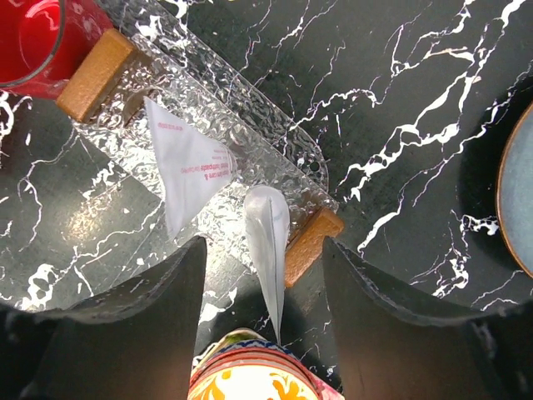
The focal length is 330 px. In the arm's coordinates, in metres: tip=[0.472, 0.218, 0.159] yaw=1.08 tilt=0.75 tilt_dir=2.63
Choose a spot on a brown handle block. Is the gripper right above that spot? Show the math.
Brown handle block: pixel (304, 249)
Spot straight below the gripper: (265, 206)
Gap right in the image ≈ 0.026 m
Gap up in the image ≈ -0.018 m
Image right, in the arm's axes = (cos(yaw), sin(yaw)) = (cos(1.08), sin(1.08)) = (0.471, 0.882)
Image up, in the arm's axes = (-sin(yaw), cos(yaw)) = (-0.882, 0.471)
Move = gap right * image right + gap up * image up = 0.026 * (0.471, 0.882) + (-0.018) * (-0.882, 0.471) = (0.028, 0.014) m
New position = tip + move = (0.472, 0.218) + (0.028, 0.014) = (0.500, 0.232) m
Distance to move = sqrt(0.028^2 + 0.014^2) = 0.031 m
Lined up (within 0.02 m)? 0.031 >= 0.02, so no
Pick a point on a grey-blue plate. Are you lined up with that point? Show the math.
Grey-blue plate: pixel (515, 178)
Spot straight below the gripper: (265, 206)
Gap right in the image ≈ 0.212 m
Gap up in the image ≈ 0.024 m
Image right, in the arm's axes = (cos(yaw), sin(yaw)) = (cos(1.08), sin(1.08)) = (0.471, 0.882)
Image up, in the arm's axes = (-sin(yaw), cos(yaw)) = (-0.882, 0.471)
Move = gap right * image right + gap up * image up = 0.212 * (0.471, 0.882) + 0.024 * (-0.882, 0.471) = (0.079, 0.198) m
New position = tip + move = (0.472, 0.218) + (0.079, 0.198) = (0.551, 0.416) m
Distance to move = sqrt(0.079^2 + 0.198^2) = 0.213 m
Lined up (within 0.02 m)? 0.213 >= 0.02, so no
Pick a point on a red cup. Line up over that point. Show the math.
Red cup: pixel (47, 35)
Spot straight below the gripper: (265, 206)
Gap right in the image ≈ -0.172 m
Gap up in the image ≈ 0.141 m
Image right, in the arm's axes = (cos(yaw), sin(yaw)) = (cos(1.08), sin(1.08)) = (0.471, 0.882)
Image up, in the arm's axes = (-sin(yaw), cos(yaw)) = (-0.882, 0.471)
Move = gap right * image right + gap up * image up = -0.172 * (0.471, 0.882) + 0.141 * (-0.882, 0.471) = (-0.205, -0.085) m
New position = tip + move = (0.472, 0.218) + (-0.205, -0.085) = (0.267, 0.133) m
Distance to move = sqrt((-0.205)^2 + (-0.085)^2) = 0.222 m
Lined up before moving (within 0.02 m)? 0.222 >= 0.02, so no
